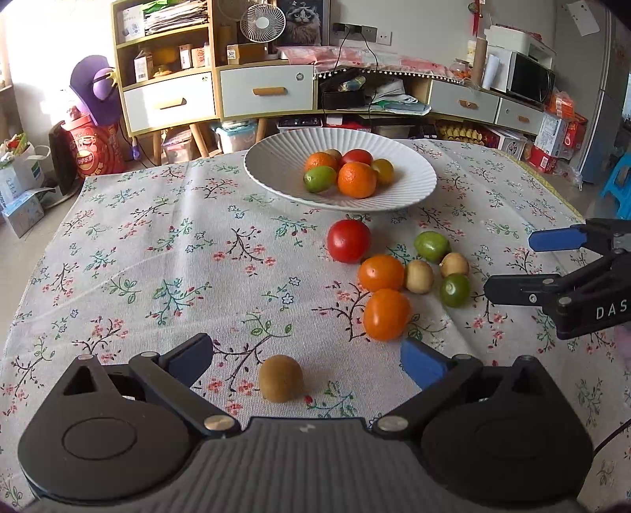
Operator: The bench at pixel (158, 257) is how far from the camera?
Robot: approx. 24.3 centimetres
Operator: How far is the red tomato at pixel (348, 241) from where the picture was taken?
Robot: approx. 22.9 centimetres
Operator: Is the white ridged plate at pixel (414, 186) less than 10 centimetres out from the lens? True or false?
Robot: false
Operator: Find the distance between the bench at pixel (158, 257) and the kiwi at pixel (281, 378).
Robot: approx. 16.7 centimetres
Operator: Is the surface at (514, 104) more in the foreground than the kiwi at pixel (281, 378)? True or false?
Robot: false
